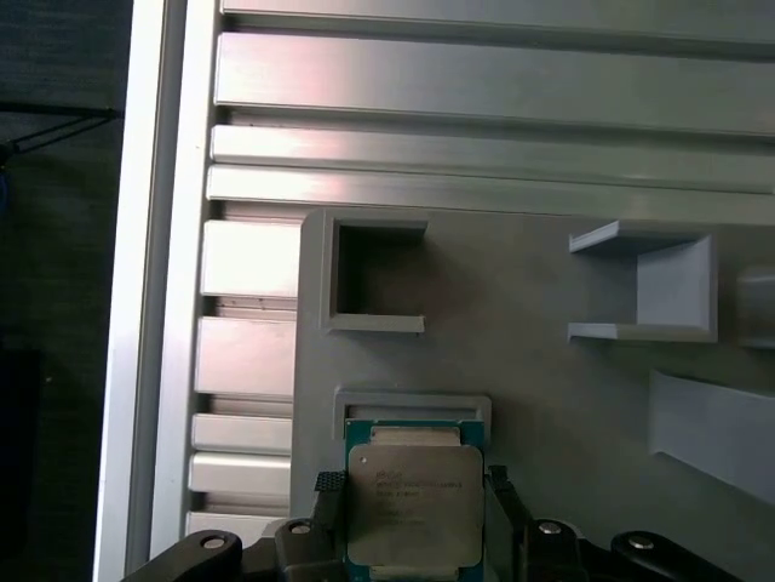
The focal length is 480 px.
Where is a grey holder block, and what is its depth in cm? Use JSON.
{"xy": [655, 267], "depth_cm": 17.8}
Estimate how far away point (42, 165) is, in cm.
106.6
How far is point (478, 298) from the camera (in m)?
0.191
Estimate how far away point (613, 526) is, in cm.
18.7
